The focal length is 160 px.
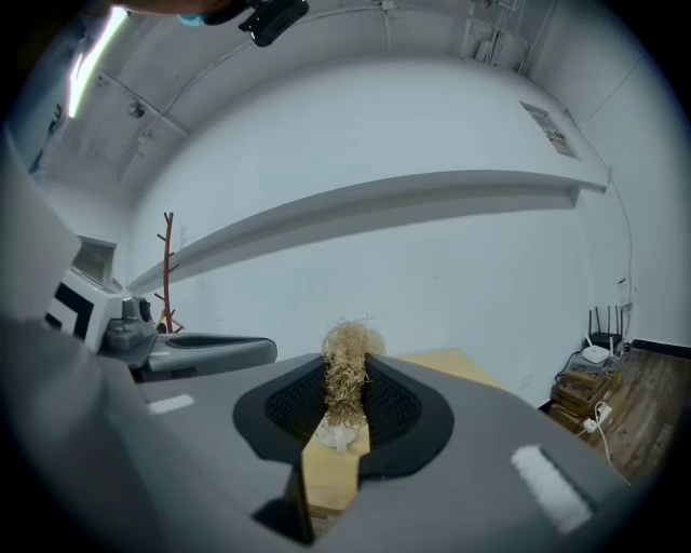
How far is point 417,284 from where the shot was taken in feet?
2.202

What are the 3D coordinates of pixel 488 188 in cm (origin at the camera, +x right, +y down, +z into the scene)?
(72.1, -43.5, 62.2)

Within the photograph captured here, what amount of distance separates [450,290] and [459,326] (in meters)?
0.171

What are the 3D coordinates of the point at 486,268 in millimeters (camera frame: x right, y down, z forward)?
(635, -22, 614)

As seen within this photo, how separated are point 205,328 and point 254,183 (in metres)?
0.980

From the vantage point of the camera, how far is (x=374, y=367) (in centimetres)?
8.6

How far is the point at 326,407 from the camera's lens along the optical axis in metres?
0.089

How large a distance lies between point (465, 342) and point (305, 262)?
841mm

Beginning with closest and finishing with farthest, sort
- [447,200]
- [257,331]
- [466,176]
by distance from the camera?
1. [466,176]
2. [447,200]
3. [257,331]

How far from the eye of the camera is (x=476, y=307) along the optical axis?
611mm

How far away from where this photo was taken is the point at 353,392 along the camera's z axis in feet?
0.291

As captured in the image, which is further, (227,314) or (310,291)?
(227,314)

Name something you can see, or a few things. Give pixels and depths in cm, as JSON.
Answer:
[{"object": "straw-coloured scrubber", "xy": [347, 366], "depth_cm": 9.0}]

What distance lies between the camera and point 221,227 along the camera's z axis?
27.97 inches

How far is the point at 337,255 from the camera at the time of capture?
74.4 cm

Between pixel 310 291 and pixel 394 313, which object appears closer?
pixel 394 313

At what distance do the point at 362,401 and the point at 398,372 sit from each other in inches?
1.50

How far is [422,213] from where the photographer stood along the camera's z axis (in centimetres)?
68.6
